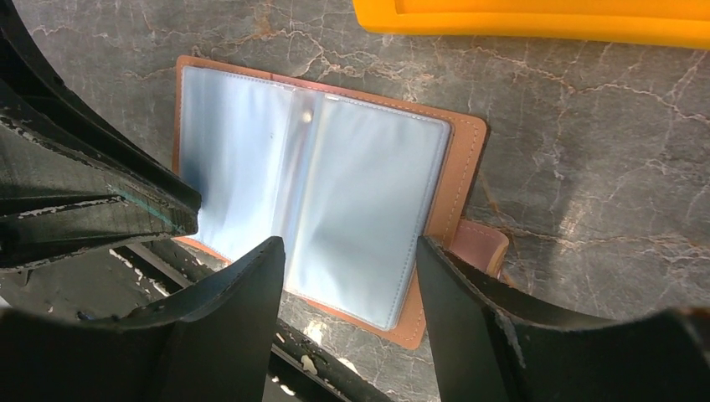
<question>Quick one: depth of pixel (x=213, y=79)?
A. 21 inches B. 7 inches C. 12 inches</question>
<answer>B</answer>
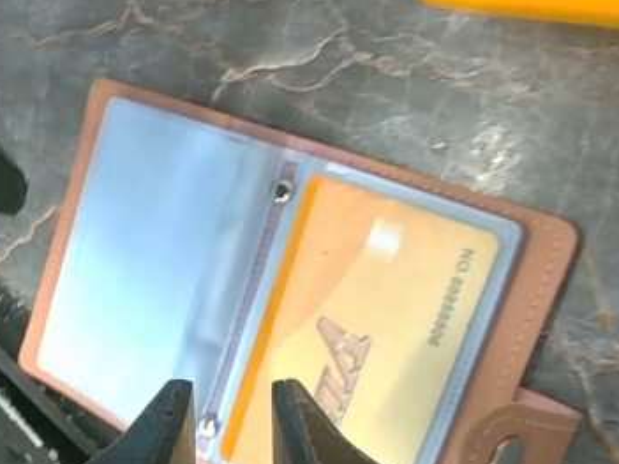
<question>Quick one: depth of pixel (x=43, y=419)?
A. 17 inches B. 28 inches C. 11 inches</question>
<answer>C</answer>
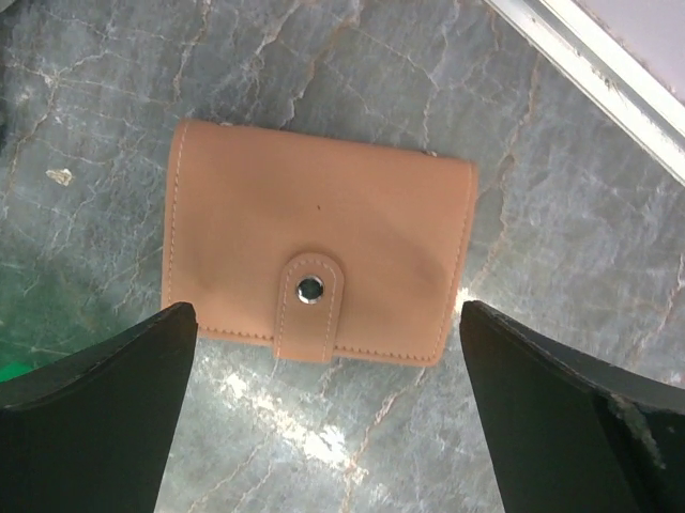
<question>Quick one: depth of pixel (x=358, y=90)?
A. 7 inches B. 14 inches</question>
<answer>A</answer>
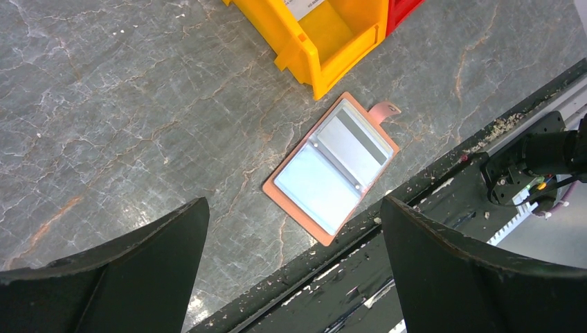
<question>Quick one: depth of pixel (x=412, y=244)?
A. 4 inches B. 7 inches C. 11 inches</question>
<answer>A</answer>
